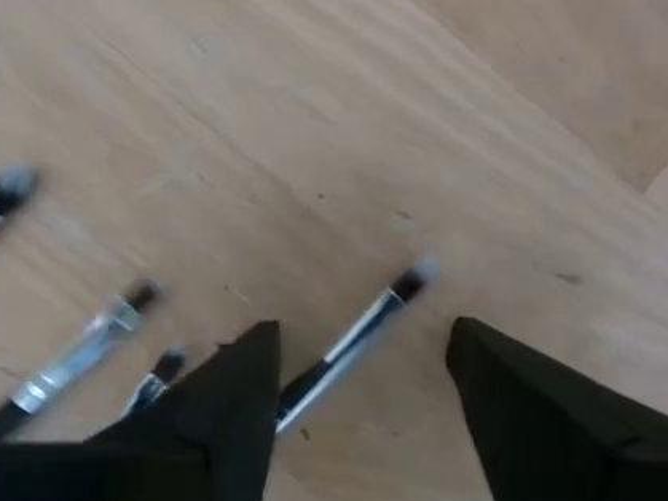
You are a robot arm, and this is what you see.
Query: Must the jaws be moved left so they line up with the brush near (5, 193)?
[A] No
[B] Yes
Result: B
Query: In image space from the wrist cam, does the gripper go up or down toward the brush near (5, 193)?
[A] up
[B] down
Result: A
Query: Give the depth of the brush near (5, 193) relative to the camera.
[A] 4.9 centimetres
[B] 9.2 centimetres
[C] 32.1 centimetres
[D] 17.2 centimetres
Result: B
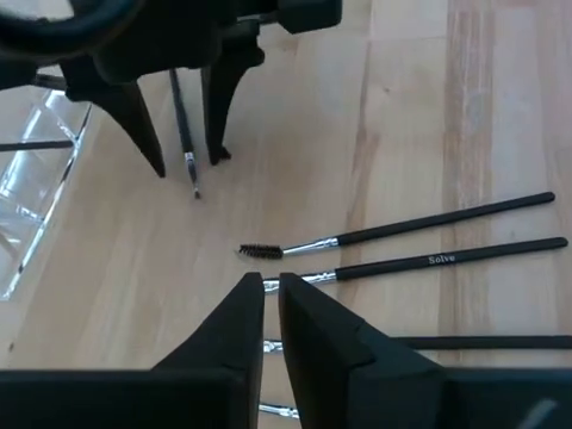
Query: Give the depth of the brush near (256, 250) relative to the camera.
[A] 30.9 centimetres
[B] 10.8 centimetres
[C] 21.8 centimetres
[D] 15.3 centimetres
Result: C
